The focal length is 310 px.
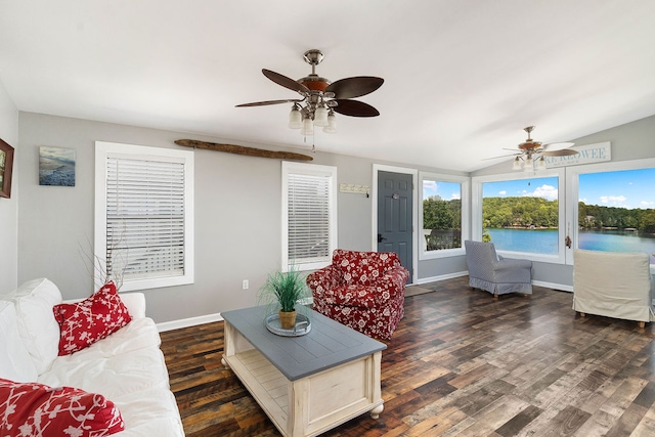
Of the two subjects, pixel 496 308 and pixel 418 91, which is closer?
pixel 418 91

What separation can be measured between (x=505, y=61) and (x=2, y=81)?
164 inches

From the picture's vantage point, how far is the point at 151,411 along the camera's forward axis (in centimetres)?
139

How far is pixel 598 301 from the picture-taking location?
3.89m

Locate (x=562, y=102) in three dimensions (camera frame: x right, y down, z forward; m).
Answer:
(2.89, -1.42, 3.77)

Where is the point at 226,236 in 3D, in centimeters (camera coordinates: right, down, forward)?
(-127, 23, 388)

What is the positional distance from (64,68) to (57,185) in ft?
4.12

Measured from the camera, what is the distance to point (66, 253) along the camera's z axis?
3047 millimetres

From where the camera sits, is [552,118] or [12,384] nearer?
[12,384]

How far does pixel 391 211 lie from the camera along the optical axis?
18.0 ft

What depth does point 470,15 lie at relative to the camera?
2137 millimetres

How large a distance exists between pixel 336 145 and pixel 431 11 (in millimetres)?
2544

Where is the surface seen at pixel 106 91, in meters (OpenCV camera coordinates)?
(-1.90, -1.09, 2.65)

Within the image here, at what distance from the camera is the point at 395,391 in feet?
7.55

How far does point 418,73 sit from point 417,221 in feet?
11.4

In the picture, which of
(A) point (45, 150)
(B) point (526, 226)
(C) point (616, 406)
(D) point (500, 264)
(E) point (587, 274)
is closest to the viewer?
(C) point (616, 406)

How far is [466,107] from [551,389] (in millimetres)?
2917

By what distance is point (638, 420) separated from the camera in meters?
1.99

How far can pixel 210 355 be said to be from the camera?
2873 mm

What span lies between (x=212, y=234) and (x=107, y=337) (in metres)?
1.72

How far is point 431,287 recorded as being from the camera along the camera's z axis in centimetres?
563

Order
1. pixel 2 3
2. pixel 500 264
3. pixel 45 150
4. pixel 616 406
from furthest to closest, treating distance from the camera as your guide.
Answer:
pixel 500 264 > pixel 45 150 > pixel 616 406 > pixel 2 3
